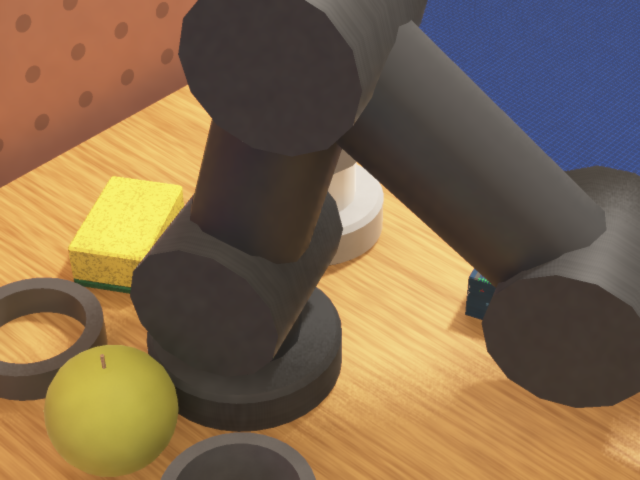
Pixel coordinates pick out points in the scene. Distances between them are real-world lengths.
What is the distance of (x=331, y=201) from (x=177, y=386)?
6.20 inches

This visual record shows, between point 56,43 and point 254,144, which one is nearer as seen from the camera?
point 254,144

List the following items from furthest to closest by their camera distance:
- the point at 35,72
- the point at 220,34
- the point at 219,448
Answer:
1. the point at 35,72
2. the point at 219,448
3. the point at 220,34

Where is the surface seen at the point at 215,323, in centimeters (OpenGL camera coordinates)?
(-6.5, -5.2, -75.4)

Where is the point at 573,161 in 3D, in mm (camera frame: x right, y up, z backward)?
(527, 163, -2531)

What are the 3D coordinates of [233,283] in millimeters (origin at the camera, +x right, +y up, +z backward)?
(-52, -26, -726)

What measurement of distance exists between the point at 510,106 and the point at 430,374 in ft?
6.30

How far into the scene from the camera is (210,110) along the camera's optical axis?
0.65 m

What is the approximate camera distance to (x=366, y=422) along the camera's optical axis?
810 mm

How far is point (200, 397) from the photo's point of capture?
0.79 metres

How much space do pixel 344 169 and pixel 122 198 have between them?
18.0 cm

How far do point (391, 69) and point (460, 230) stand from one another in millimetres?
105

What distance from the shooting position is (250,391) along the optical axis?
78.5cm

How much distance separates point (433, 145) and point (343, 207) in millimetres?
278

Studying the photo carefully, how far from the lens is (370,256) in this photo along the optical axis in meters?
0.94

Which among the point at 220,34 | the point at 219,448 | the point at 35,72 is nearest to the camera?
the point at 220,34

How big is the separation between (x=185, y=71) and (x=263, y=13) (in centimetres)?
6.4

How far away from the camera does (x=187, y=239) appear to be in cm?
73.3

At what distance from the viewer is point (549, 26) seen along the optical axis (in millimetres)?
2958

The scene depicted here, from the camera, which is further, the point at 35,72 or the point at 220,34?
the point at 35,72

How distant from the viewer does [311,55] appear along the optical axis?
602 mm

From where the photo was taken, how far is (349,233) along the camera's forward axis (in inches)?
36.00

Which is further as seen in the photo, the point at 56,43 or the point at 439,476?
the point at 56,43
